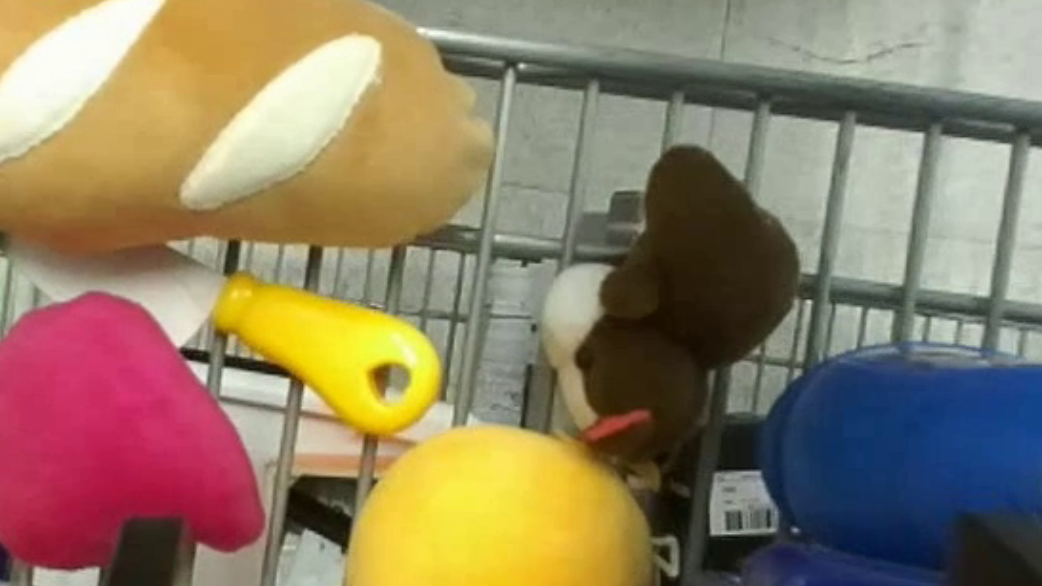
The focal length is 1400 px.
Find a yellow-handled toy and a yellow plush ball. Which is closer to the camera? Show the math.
Yellow-handled toy: pixel (334, 350), depth ≈ 32.7 cm
Yellow plush ball: pixel (502, 577), depth ≈ 28.6 cm
Depths: 28.6 < 32.7
Closer: yellow plush ball
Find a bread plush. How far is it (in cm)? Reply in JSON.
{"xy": [172, 107], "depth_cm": 28.7}
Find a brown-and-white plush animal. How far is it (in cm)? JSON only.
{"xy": [678, 296], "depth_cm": 29.8}
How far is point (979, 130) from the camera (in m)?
0.346
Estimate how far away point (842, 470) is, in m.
0.282
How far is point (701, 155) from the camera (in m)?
0.294
